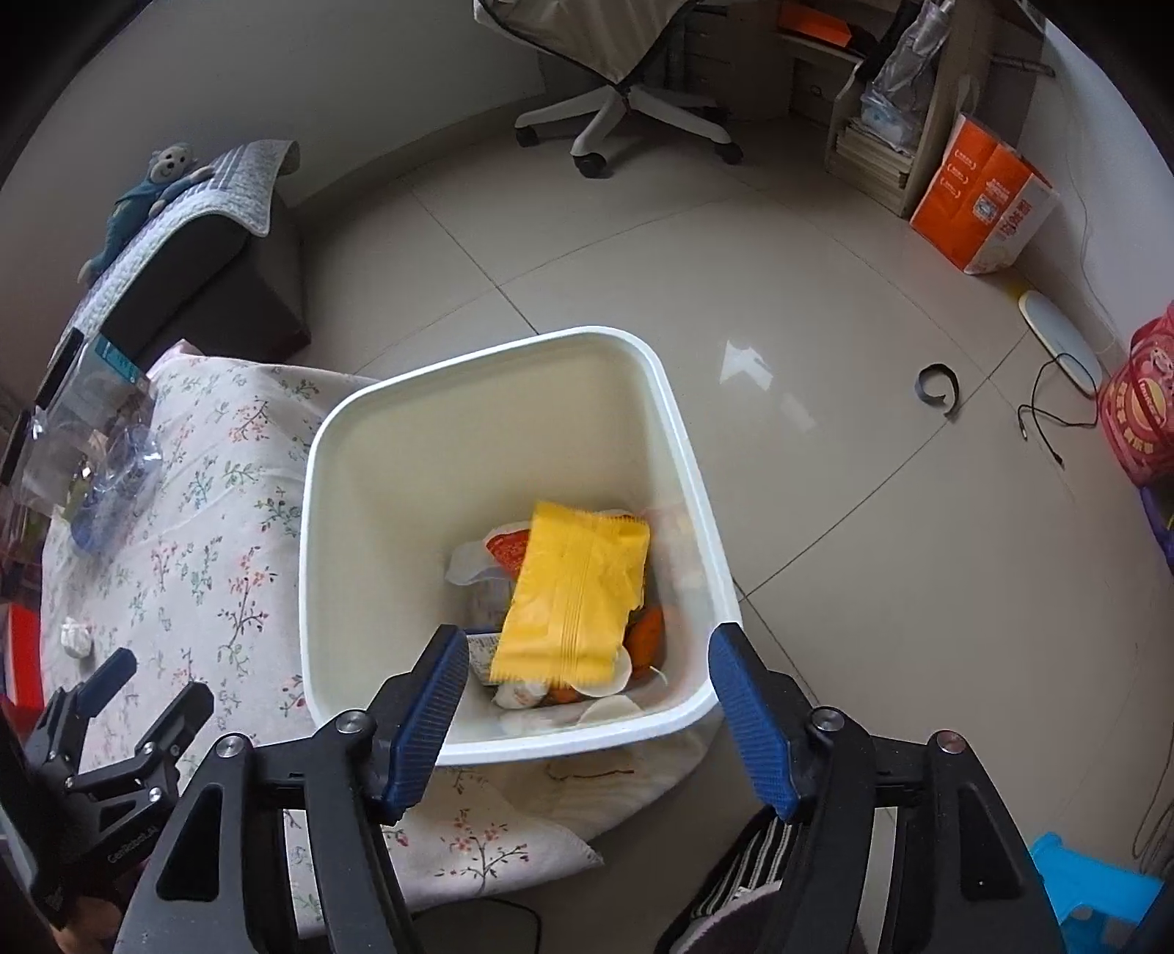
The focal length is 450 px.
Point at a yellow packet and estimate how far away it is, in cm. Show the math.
Location: (580, 581)
Edges: (552, 685), (600, 514)
Span in the image = √((600 − 552)² + (685 − 514)²) = 178 px
True span ≈ 13.6 cm
Depth = focal length × true span ÷ span in the image = 450 × 13.6 ÷ 178 = 34.4 cm
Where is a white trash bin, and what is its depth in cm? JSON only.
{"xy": [438, 455], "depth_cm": 31.3}
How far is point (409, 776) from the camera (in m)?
0.066
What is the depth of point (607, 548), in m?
0.348
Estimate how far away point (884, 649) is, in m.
0.408
